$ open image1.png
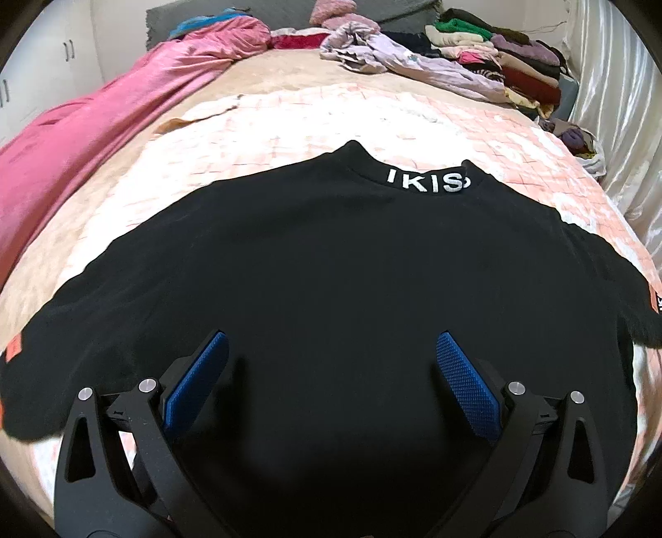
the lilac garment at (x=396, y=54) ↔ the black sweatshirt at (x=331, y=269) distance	82.6 centimetres
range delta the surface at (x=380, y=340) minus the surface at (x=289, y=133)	-16.2 centimetres
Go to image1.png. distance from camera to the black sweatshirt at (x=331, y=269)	15.5 centimetres
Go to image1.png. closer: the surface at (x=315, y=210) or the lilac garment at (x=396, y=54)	The surface at (x=315, y=210)
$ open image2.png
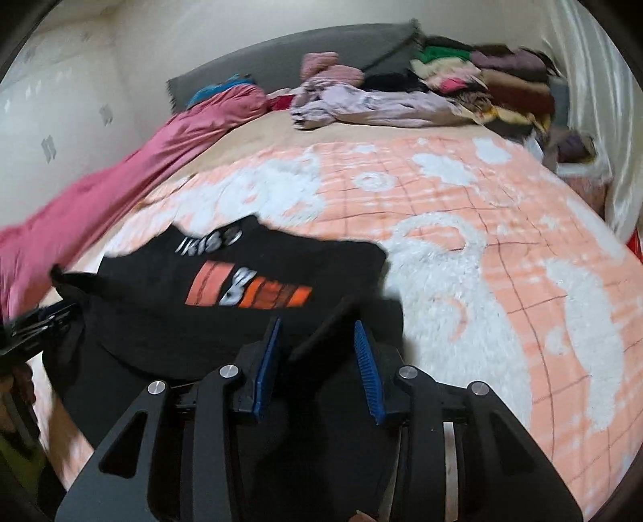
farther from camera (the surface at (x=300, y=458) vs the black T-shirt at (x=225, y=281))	The black T-shirt at (x=225, y=281)
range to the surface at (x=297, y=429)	10.8 centimetres
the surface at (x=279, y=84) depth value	146.6 centimetres
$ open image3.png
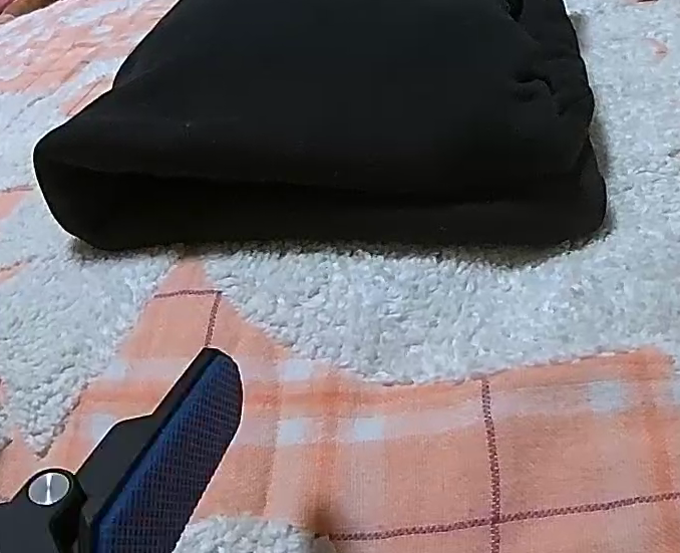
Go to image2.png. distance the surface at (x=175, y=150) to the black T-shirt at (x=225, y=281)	83.9 centimetres
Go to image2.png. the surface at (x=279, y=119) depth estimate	103.5 centimetres
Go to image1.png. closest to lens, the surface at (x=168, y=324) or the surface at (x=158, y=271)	The surface at (x=168, y=324)
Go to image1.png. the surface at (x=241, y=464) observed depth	8.9 centimetres
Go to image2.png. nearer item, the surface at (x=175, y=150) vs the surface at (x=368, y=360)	The surface at (x=368, y=360)
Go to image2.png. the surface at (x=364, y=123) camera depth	63.8 centimetres
